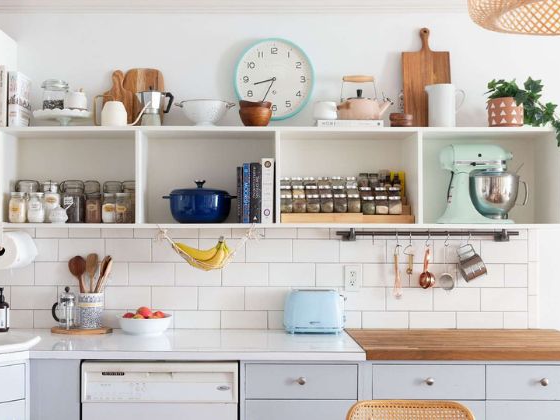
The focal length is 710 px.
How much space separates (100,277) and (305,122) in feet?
3.82

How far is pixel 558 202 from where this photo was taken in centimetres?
301

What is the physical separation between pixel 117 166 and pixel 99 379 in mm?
1028

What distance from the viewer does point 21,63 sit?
3263 millimetres

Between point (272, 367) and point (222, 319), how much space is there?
0.60 metres

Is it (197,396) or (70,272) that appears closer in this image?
(197,396)

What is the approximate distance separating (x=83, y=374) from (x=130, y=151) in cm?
108

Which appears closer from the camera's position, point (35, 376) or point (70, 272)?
point (35, 376)

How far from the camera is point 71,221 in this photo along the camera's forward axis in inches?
122

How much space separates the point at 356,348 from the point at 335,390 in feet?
0.59

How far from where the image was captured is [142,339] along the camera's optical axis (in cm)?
291

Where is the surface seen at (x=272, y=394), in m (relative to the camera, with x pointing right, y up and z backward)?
(-0.03, -0.70, -2.67)

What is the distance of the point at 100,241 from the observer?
324 centimetres

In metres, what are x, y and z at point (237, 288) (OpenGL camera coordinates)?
(-0.19, -0.36, -3.23)

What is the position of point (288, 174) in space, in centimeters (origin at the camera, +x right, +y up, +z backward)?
(4, 16, -326)

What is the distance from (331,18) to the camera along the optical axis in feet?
10.8

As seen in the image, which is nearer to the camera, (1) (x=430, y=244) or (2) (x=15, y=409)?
(2) (x=15, y=409)

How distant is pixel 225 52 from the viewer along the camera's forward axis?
327 cm

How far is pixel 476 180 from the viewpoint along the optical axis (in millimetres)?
3039

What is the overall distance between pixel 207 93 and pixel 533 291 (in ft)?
5.74

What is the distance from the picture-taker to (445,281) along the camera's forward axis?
321cm
